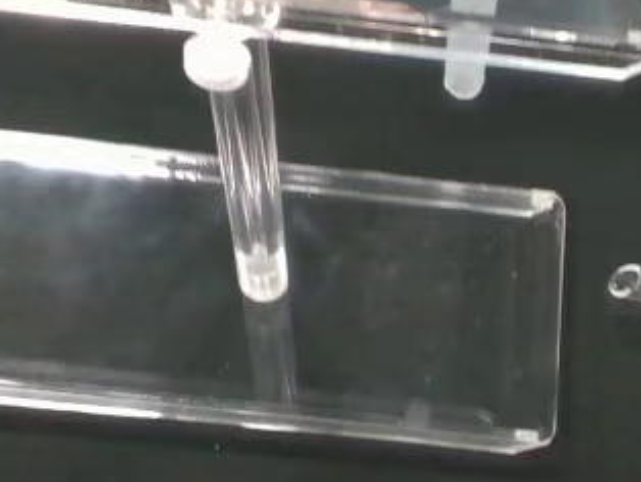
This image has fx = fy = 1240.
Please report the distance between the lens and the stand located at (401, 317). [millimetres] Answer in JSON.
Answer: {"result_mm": 411}
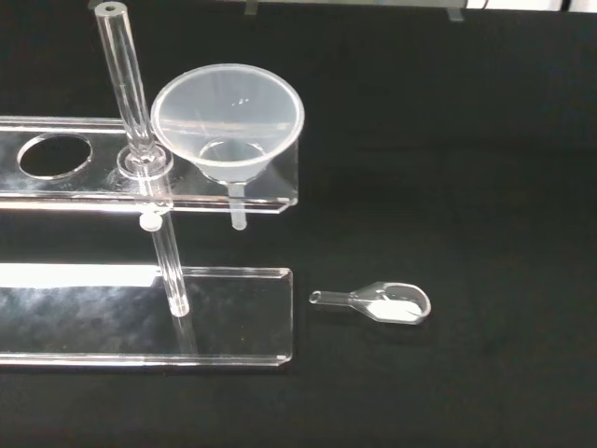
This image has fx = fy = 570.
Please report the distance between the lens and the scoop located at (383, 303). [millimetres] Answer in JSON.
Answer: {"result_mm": 511}
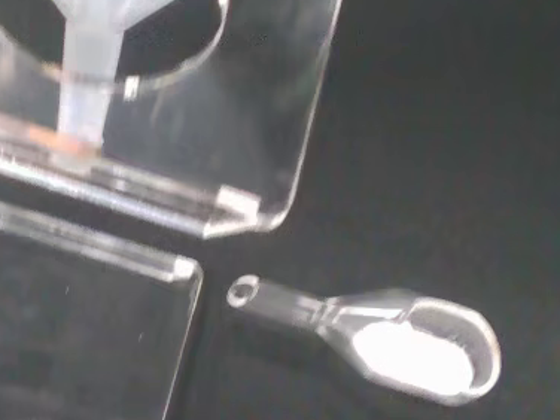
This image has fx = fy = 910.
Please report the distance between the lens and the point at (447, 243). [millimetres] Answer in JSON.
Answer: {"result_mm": 389}
